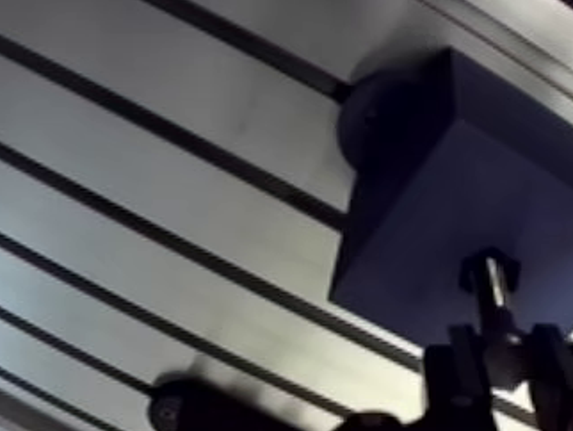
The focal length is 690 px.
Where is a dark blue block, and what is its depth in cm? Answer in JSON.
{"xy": [484, 177], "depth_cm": 18.6}
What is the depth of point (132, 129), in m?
0.263
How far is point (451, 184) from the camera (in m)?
0.188
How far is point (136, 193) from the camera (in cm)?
28.1
